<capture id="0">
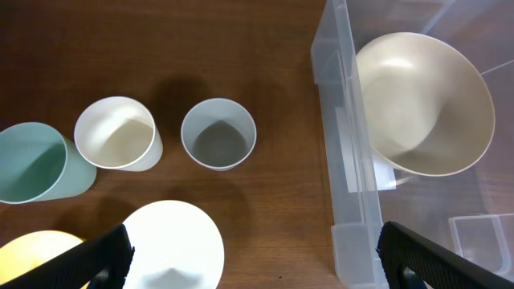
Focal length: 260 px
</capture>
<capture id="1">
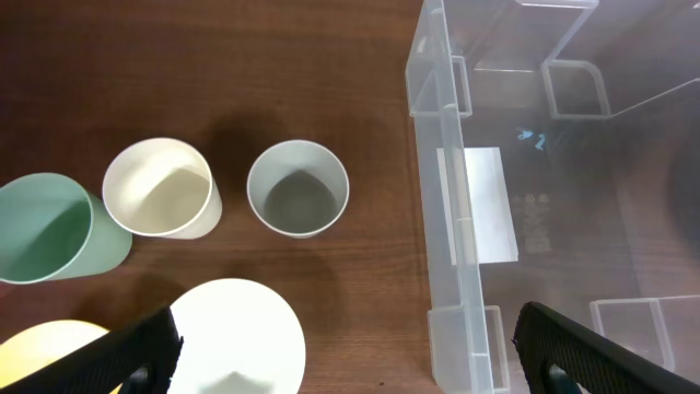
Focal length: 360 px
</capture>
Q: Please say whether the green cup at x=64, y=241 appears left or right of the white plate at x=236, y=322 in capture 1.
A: Left
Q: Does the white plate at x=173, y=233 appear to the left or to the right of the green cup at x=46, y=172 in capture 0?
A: Right
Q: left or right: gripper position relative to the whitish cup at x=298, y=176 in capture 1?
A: Right
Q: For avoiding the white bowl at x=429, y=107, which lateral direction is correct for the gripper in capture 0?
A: Left
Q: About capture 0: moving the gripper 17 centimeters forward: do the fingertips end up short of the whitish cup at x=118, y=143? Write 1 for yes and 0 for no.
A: 1
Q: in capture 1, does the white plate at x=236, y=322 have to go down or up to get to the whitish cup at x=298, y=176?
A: Up
